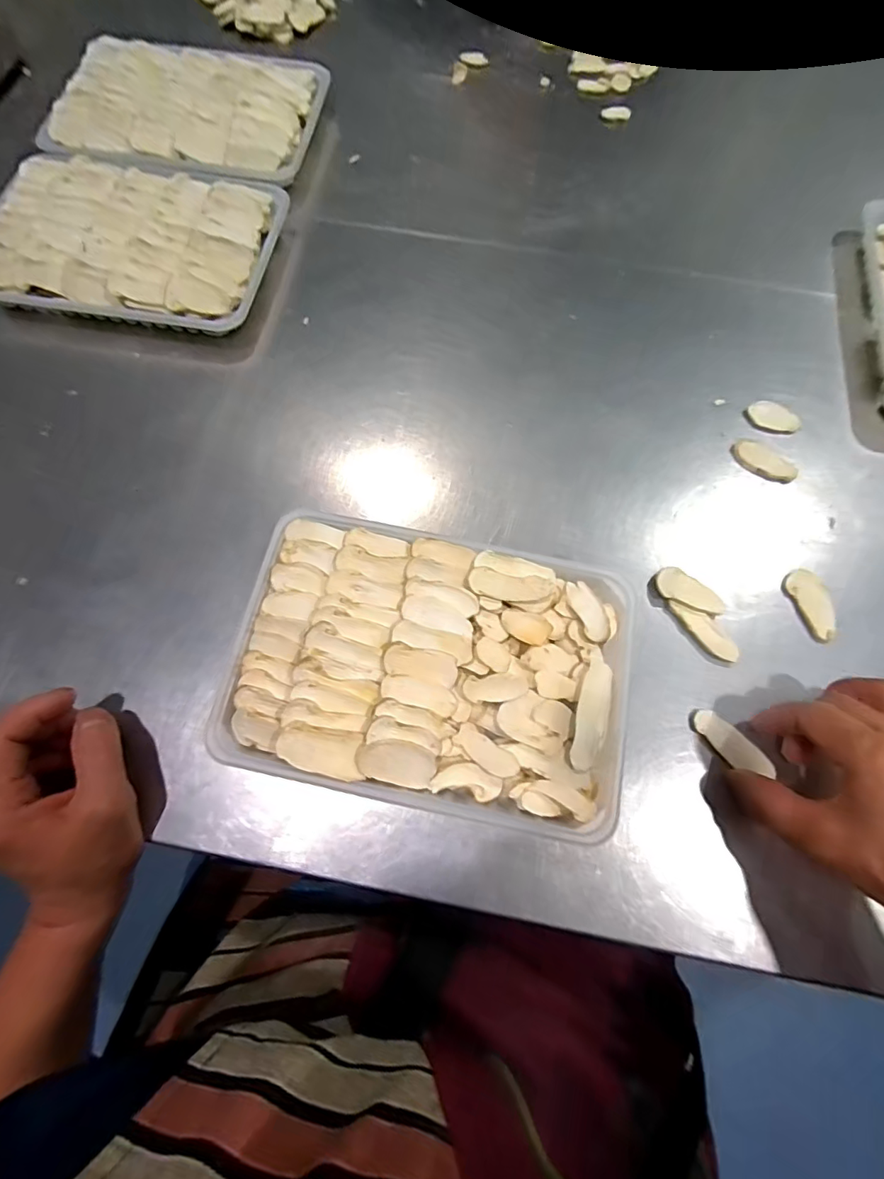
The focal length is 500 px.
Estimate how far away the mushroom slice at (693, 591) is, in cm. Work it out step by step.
Edges: (656, 573), (722, 614)
True size ≈ 5.2 cm
Size in the image = √((722 − 656)² + (614 − 573)²) = 78 px
Depth = focal length × true size ÷ size in the image = 500 × 5.2 ÷ 78 = 33.3 cm
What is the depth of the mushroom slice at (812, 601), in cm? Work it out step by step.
Edges: (790, 572), (832, 639)
True size ≈ 5.3 cm
Size in the image = √((832 − 790)² + (639 − 572)²) = 79 px
Depth = focal length × true size ÷ size in the image = 500 × 5.3 ÷ 79 = 33.5 cm
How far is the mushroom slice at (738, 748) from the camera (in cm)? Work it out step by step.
Edges: (694, 711), (772, 780)
True size ≈ 6.3 cm
Size in the image = √((772 − 694)² + (780 − 711)²) = 104 px
Depth = focal length × true size ÷ size in the image = 500 × 6.3 ÷ 104 = 30.3 cm
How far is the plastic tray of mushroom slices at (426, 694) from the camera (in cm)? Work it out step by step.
Edges: (239, 637), (624, 719)
True size ≈ 23.9 cm
Size in the image = √((624 − 239)² + (719 − 637)²) = 394 px
Depth = focal length × true size ÷ size in the image = 500 × 23.9 ÷ 394 = 30.3 cm
